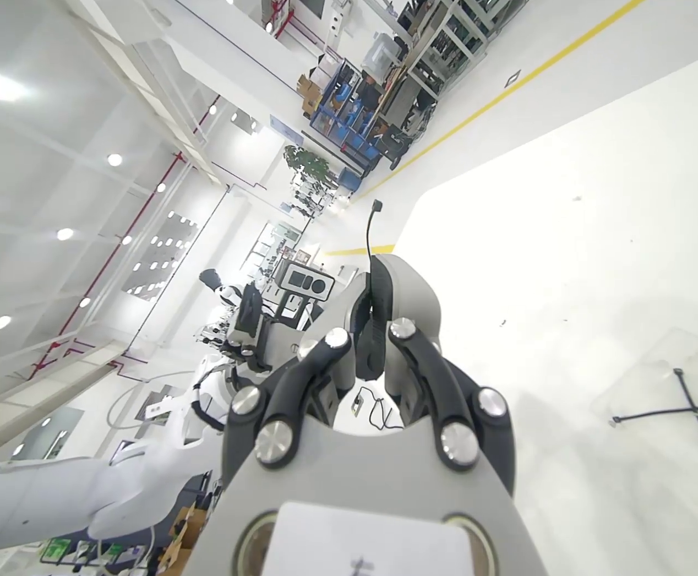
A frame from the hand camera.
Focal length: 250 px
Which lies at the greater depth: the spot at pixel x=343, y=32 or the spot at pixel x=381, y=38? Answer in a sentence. Between the spot at pixel x=343, y=32 and the spot at pixel x=381, y=38, the more distant from the lens is the spot at pixel x=343, y=32.
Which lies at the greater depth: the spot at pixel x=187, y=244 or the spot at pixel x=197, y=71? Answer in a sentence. Between the spot at pixel x=187, y=244 and the spot at pixel x=197, y=71, the more distant from the lens is the spot at pixel x=187, y=244.
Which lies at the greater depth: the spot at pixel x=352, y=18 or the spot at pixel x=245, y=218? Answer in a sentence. Between the spot at pixel x=352, y=18 and the spot at pixel x=245, y=218, the more distant from the lens is the spot at pixel x=245, y=218.
